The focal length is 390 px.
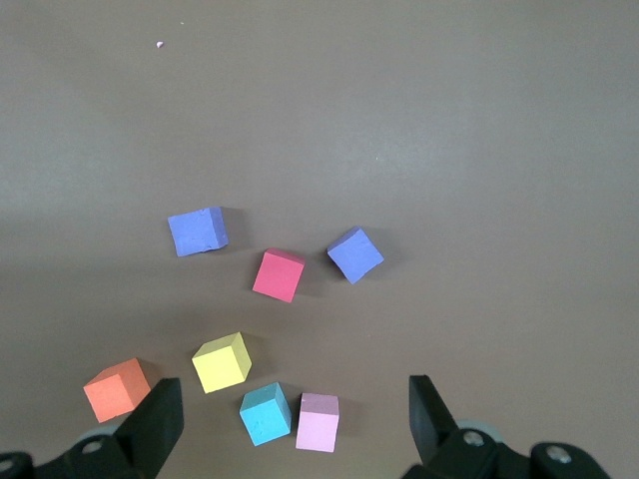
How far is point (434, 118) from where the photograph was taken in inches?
23.11

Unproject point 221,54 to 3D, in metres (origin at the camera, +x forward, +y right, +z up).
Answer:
(0.577, -0.152, 0.281)

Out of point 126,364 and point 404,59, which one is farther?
point 126,364

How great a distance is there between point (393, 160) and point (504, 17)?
0.265 meters

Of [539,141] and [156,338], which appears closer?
[539,141]

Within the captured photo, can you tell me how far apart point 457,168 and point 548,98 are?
172mm

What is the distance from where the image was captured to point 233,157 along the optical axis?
1.956ft

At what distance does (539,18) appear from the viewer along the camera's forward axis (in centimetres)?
56.9

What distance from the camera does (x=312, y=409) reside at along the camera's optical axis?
1.960ft

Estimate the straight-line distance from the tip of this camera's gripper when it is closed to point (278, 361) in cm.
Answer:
49.5

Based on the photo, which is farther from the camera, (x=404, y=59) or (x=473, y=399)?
(x=473, y=399)

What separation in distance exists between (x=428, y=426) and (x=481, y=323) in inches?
21.95

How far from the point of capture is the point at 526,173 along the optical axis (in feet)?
1.956

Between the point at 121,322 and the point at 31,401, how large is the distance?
0.691 ft

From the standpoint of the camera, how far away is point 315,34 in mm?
573

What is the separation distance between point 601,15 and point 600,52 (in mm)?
52

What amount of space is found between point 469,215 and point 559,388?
0.332 meters

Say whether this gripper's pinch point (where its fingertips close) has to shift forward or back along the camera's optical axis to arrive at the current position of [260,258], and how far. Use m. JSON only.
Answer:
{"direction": "forward", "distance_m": 0.452}

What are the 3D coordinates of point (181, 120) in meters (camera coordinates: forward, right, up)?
(0.589, -0.216, 0.186)

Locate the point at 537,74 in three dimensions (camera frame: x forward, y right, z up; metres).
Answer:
(0.579, 0.326, 0.253)

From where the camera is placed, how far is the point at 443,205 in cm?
60.3

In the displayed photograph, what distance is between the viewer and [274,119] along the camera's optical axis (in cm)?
58.9

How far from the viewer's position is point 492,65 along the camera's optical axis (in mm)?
577

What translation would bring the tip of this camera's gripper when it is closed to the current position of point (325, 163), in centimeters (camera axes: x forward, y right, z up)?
(43.2, 1.7, 18.0)

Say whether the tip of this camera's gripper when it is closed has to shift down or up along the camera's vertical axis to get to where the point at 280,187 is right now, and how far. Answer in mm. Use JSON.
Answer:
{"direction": "up", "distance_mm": 144}
